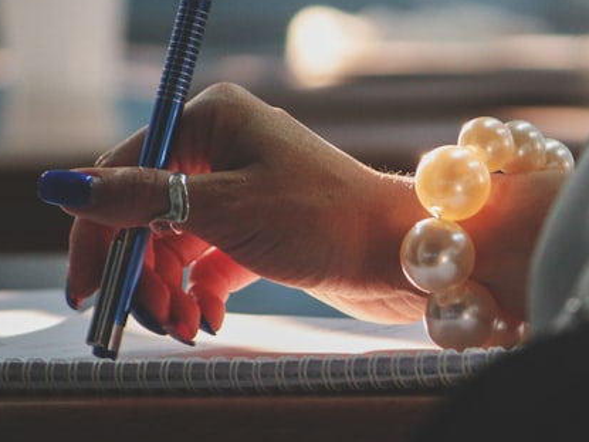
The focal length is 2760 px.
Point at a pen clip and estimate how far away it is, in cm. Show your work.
Location: (111, 300)
Opposite edges: (101, 356), (122, 230)
Span in the image = √((122 - 101)² + (356 - 230)²) = 128 px
Real span ≈ 4.1 cm
Depth = focal length · real span / span in the image = 2760 · 4.1 / 128 = 88.4 cm
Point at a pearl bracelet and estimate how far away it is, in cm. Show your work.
Location: (446, 236)
Opposite edges: (443, 347), (491, 120)
Span in the image = √((491 - 443)² + (347 - 120)²) = 232 px
Real span ≈ 7.6 cm
Depth = focal length · real span / span in the image = 2760 · 7.6 / 232 = 90.4 cm
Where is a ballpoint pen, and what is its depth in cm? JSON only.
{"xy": [155, 154], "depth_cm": 89.4}
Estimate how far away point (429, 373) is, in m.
0.837
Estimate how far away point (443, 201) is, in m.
0.916
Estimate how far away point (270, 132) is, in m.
0.917
